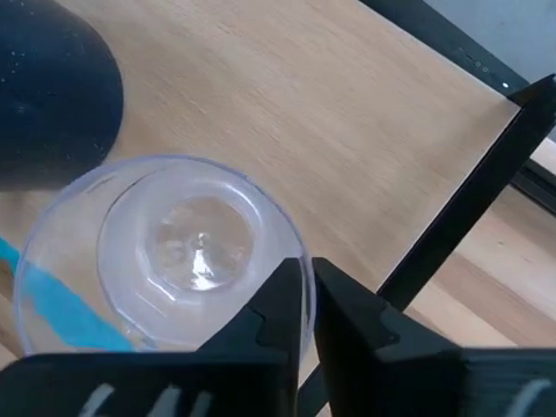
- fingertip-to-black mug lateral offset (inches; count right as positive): -3.6
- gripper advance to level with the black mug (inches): 0.9
